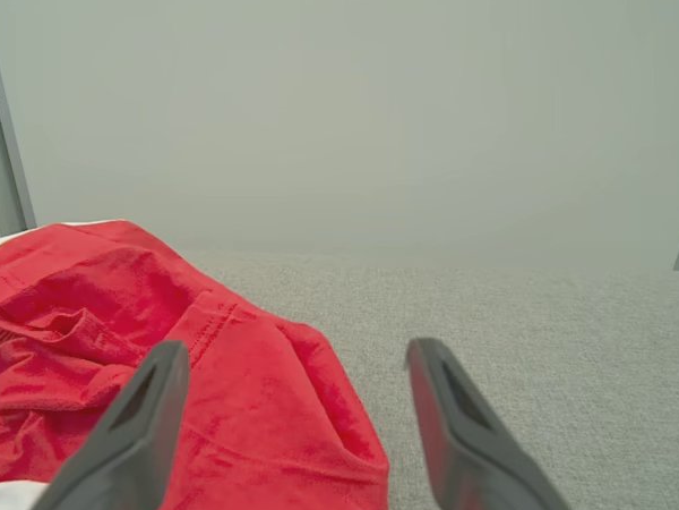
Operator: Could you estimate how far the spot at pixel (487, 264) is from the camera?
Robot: 476 millimetres
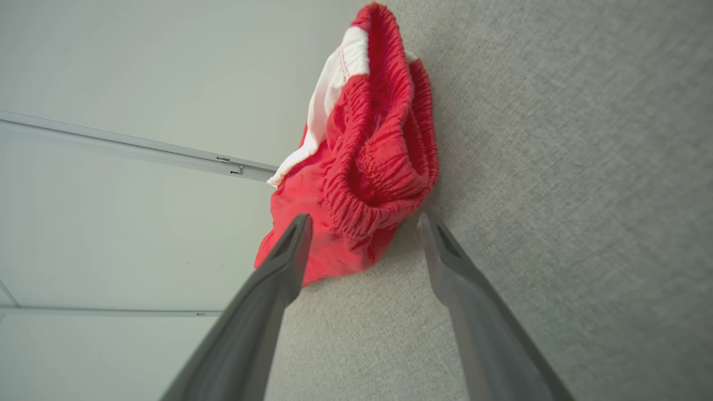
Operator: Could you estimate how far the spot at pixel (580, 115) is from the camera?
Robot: 86 millimetres
